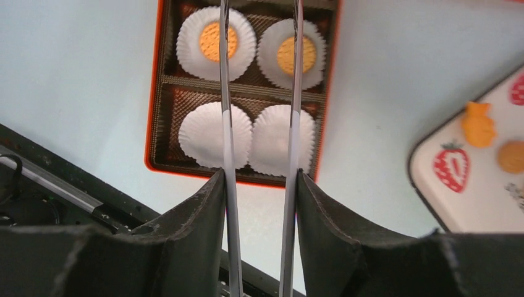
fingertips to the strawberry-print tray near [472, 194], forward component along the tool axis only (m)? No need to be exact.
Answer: about 0.09 meters
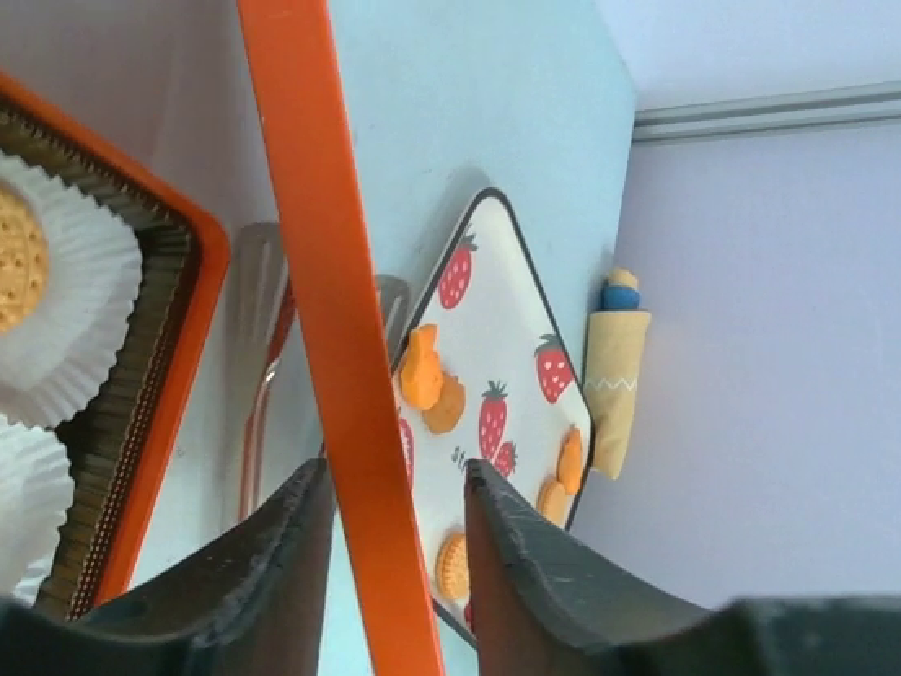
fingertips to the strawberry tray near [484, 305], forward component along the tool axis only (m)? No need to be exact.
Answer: about 0.30 meters
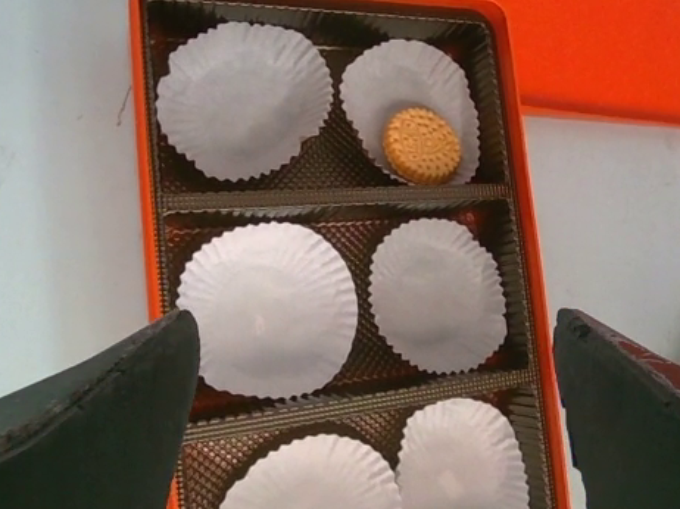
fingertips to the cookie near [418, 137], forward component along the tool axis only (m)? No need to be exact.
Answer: about 0.20 meters
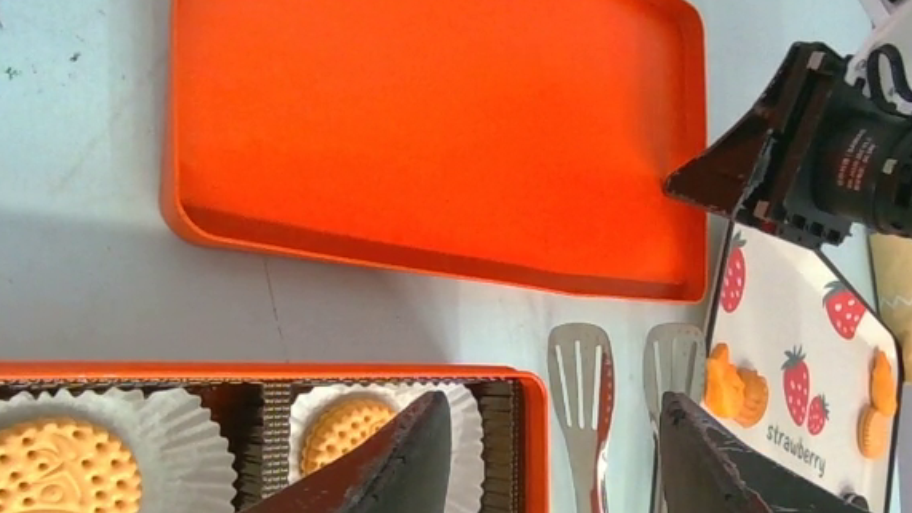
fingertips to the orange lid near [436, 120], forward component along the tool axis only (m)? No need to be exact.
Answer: about 0.20 meters
